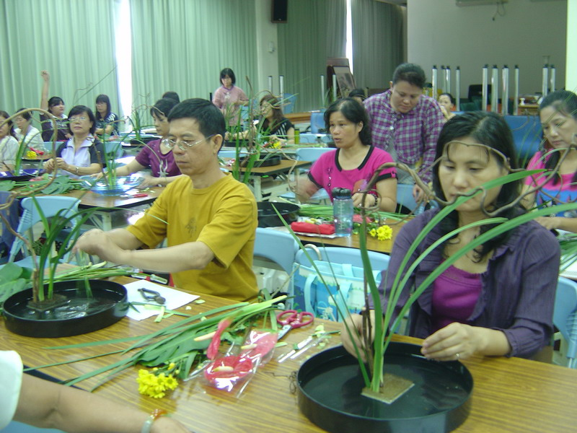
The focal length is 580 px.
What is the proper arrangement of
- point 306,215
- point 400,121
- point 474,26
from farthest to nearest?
point 474,26, point 400,121, point 306,215

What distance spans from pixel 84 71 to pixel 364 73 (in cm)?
791

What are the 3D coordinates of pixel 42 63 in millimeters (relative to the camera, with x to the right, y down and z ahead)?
(-3294, -2050, 7742)

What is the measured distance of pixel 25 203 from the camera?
9.53 feet

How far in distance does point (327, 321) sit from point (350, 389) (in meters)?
0.42

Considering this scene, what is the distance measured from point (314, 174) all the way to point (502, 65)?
32.9 ft

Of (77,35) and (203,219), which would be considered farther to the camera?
(77,35)

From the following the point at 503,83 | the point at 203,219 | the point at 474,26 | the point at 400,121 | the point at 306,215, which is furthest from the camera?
the point at 474,26

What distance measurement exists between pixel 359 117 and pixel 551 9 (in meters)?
10.0

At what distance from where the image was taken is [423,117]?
3801 millimetres

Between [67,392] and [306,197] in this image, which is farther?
[306,197]

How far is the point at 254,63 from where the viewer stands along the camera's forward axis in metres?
11.1

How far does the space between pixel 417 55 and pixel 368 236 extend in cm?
1090

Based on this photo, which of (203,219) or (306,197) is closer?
(203,219)

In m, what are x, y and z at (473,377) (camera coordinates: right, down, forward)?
(0.39, 0.34, 1.21)

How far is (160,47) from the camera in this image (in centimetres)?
924

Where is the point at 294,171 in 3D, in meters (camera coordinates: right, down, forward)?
(0.05, -0.39, 4.97)

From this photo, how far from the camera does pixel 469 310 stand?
1.51 metres

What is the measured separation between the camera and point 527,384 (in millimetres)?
1178

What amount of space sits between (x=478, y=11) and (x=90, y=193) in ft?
35.0

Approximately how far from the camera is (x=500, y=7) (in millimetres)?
11867

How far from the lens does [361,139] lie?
3.29 m

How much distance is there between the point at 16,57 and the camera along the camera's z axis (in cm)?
748
